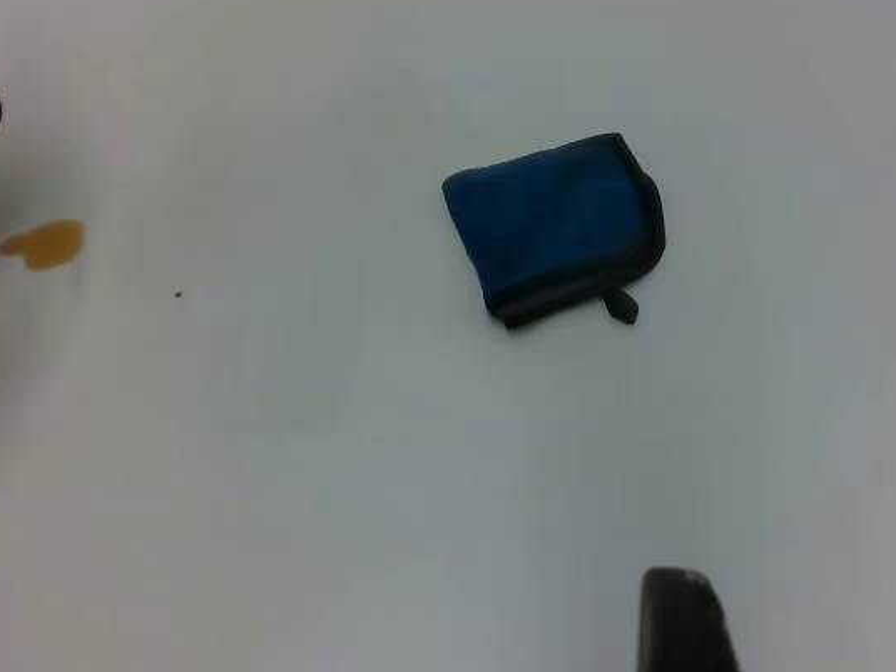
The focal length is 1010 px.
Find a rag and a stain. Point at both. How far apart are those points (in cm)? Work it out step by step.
Rag: pixel (550, 219), depth ~ 57.4 cm
Stain: pixel (44, 244), depth ~ 60.5 cm
Offset in the image plane ~ 29.7 cm
Depth offset = 60.5 - 57.4 = 3.1 cm
Straight-line distance = sqrt(offset in the image plane**2 + depth offset**2) = sqrt(29.7**2 + 3.1**2) = 29.9 cm
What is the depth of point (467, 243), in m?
0.57
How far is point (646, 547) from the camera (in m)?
0.49
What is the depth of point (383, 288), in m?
0.58
